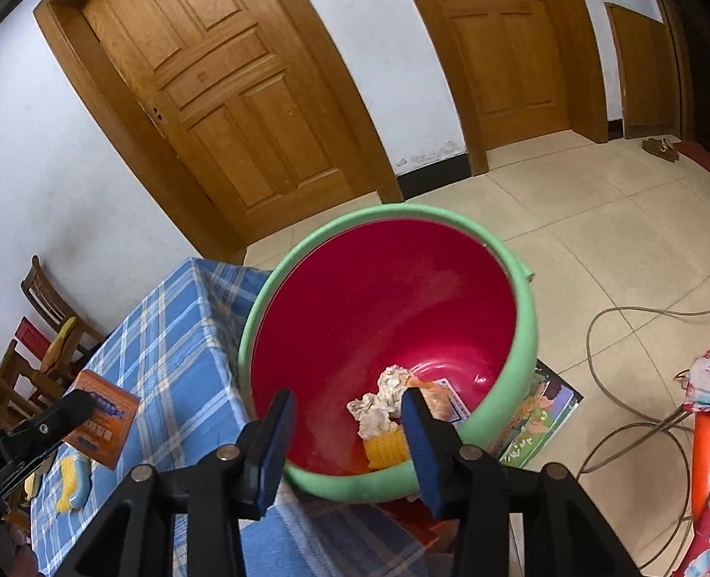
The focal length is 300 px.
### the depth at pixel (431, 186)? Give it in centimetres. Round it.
roughly 130 cm

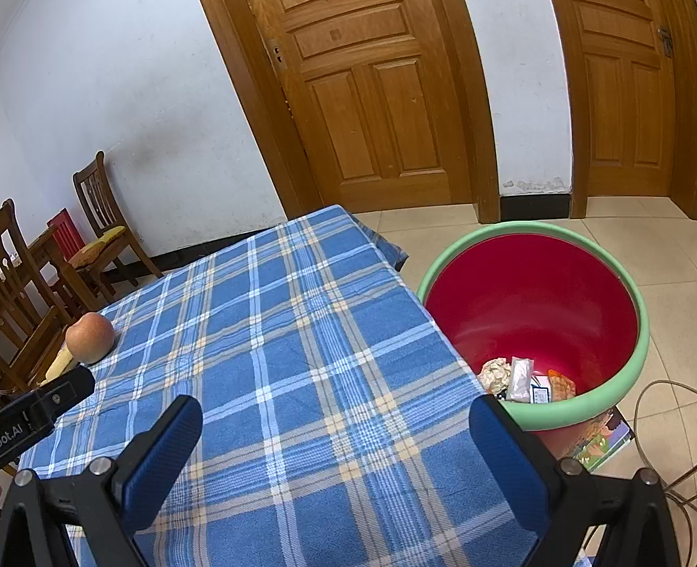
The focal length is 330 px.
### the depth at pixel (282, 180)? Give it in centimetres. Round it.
roughly 141 cm

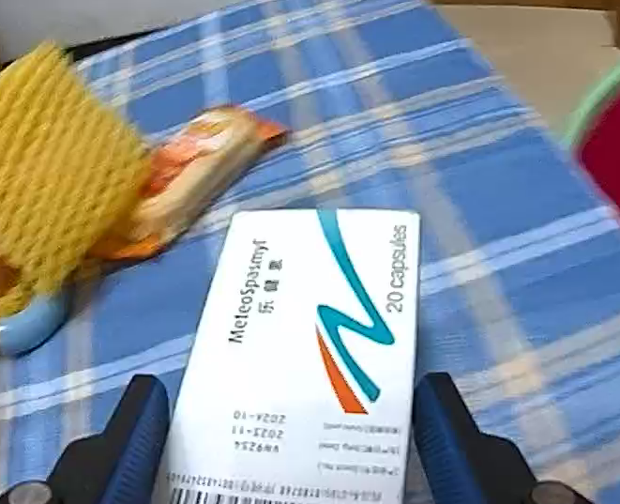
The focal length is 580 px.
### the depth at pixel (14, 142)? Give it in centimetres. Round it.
roughly 20 cm

